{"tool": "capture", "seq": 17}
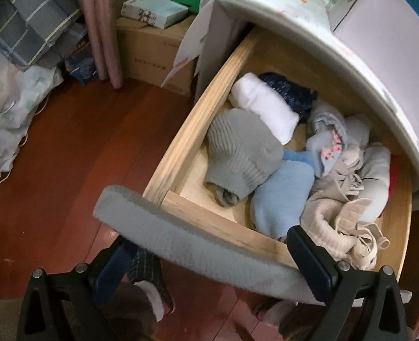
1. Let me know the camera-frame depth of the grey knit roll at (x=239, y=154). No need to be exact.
17 cm
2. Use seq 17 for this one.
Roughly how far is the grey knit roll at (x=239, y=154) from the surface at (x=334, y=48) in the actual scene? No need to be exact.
15 cm
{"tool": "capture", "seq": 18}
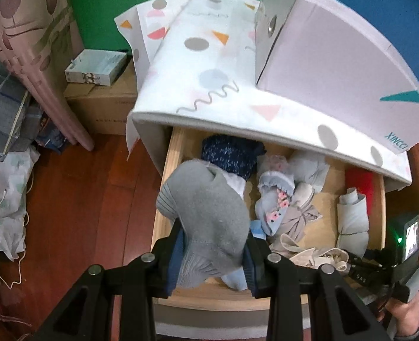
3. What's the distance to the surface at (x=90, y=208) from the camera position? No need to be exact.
56 cm
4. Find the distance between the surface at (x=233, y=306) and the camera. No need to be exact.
18 cm
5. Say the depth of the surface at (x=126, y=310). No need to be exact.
4 cm
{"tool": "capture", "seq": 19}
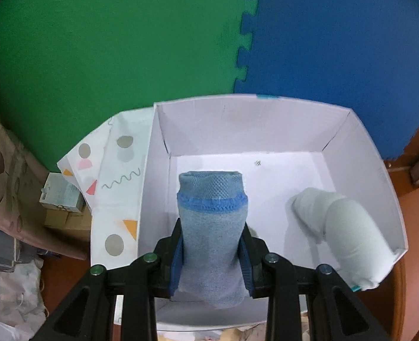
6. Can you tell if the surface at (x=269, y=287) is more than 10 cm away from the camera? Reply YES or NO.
NO
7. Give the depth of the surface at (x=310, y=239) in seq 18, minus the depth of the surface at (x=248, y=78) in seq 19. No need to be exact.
-7 cm
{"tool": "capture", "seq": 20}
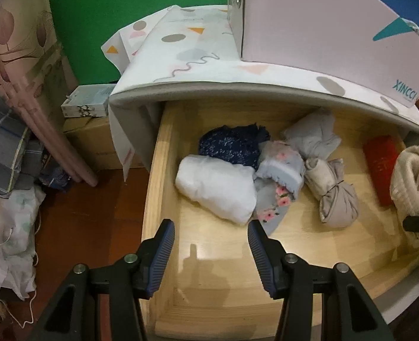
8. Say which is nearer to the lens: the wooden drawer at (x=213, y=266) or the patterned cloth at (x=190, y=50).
the patterned cloth
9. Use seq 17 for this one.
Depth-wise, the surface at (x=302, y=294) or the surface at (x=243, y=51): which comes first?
the surface at (x=302, y=294)
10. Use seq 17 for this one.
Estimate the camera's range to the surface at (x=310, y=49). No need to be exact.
12 cm
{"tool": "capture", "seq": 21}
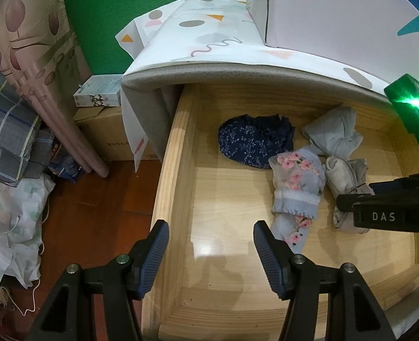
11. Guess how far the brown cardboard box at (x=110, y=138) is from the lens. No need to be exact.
53 cm
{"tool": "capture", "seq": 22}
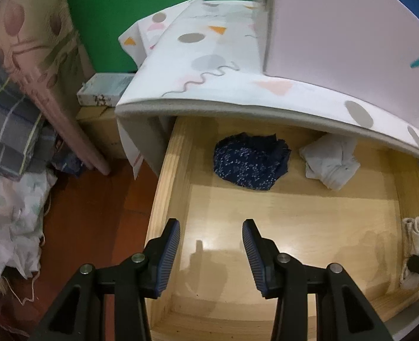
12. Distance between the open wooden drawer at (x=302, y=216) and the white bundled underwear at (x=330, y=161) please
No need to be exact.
9 cm
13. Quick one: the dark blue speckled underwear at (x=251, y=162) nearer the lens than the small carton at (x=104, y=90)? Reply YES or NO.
YES
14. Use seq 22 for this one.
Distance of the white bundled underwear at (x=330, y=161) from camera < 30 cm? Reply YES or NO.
YES
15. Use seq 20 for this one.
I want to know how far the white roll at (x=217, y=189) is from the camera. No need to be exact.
20 cm
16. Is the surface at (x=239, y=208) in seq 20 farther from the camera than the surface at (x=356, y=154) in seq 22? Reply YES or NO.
NO
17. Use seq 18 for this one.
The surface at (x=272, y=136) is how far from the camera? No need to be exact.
17 cm
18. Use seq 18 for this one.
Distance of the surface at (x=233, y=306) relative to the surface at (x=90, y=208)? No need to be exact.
61 cm
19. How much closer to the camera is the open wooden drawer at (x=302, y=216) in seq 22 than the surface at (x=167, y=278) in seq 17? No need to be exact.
24 cm
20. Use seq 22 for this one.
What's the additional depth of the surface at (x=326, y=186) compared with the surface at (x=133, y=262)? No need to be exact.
15 cm
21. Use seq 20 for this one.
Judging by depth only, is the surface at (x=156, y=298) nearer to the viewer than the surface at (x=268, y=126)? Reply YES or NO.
YES
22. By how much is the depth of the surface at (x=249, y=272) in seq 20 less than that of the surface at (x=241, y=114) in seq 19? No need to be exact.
5 cm
